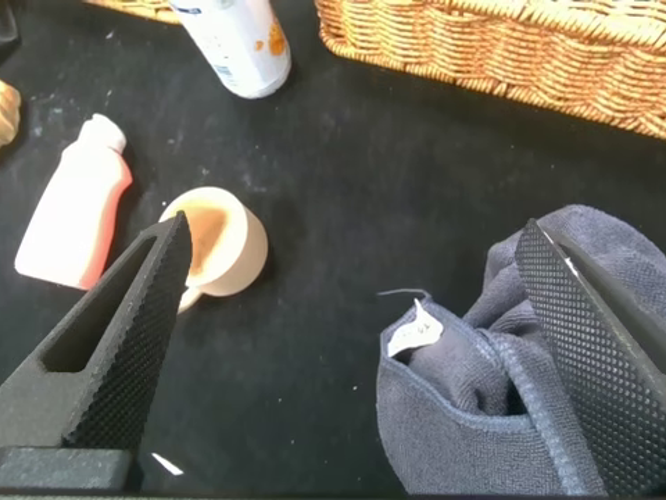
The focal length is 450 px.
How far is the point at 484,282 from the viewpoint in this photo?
229 mm

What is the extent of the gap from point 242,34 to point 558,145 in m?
0.184

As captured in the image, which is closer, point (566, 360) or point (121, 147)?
point (566, 360)

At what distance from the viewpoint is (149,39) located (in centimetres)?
34.2

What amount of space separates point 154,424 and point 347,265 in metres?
0.144

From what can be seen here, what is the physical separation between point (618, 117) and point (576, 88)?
1.10 inches

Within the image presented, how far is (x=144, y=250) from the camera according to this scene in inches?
4.23

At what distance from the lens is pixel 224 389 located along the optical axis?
25.2cm

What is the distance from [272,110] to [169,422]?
0.666 ft

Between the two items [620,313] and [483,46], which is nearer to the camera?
[620,313]

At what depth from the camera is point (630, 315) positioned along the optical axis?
0.091 m

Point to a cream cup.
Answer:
(219, 239)

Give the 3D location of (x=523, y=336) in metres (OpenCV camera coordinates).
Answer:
(0.074, 0.034, 0.177)

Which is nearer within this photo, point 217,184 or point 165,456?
point 165,456

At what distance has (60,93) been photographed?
350 millimetres

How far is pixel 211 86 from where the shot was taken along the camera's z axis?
12.40 inches

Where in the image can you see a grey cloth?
[545, 375]

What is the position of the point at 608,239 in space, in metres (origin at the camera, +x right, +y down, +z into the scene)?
(0.118, -0.004, 0.196)

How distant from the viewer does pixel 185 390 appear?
25.7 cm
